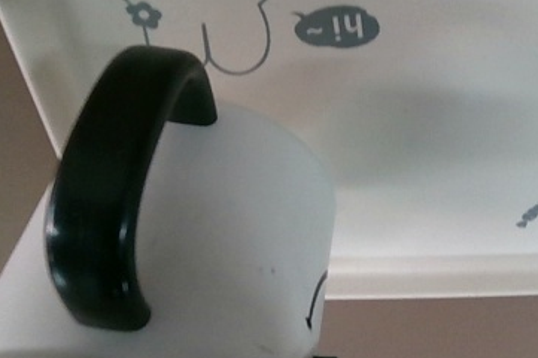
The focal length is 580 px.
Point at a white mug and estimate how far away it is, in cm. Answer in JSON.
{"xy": [157, 299], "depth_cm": 11.9}
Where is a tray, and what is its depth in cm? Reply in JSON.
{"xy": [528, 20], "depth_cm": 19.4}
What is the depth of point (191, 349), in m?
0.12
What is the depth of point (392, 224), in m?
0.26
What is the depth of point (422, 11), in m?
0.19
